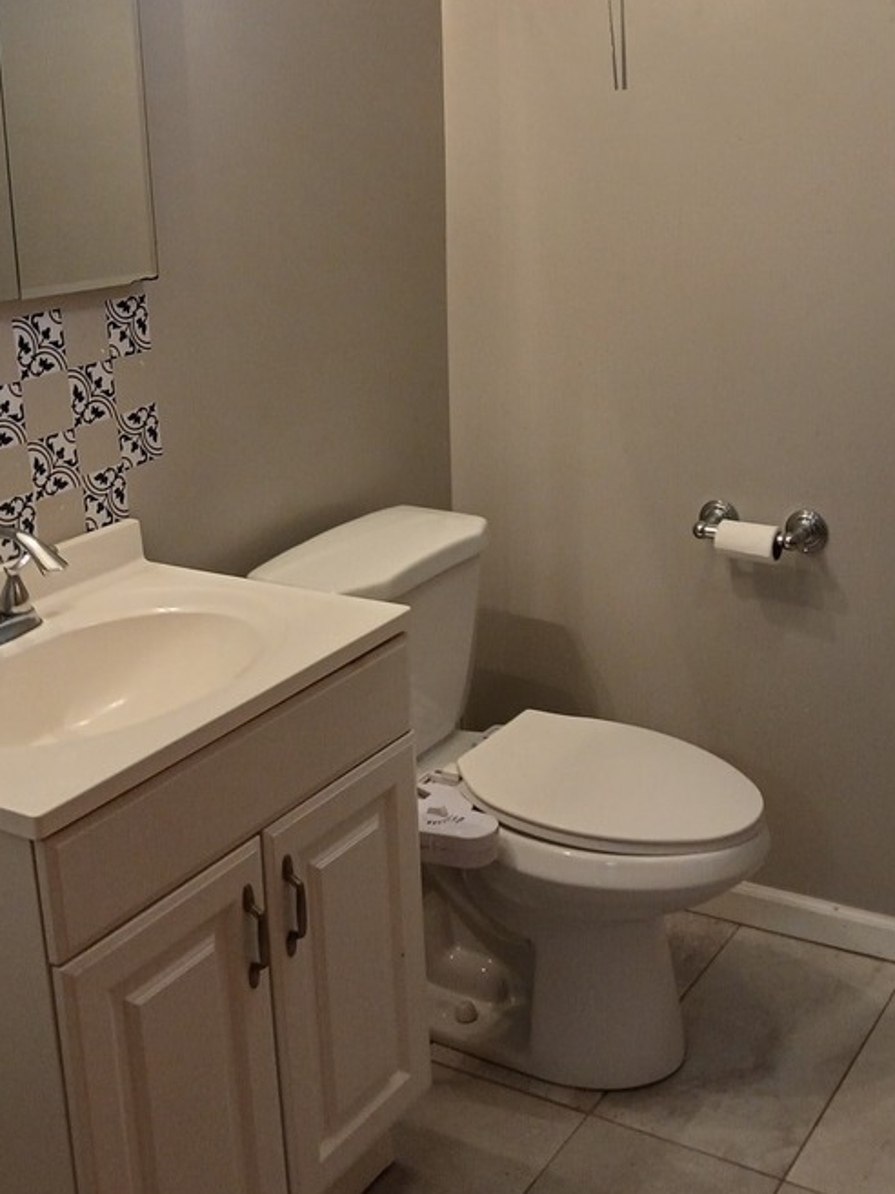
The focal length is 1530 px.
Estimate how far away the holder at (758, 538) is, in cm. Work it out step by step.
Endpoints: (692, 526), (829, 539)
Real size ≈ 22.4 cm
Size in pixels = √((829 − 692)² + (539 − 526)²) = 138 px
Distance = focal length × real size / size in pixels = 1530 × 22.4 / 138 = 248.3 cm
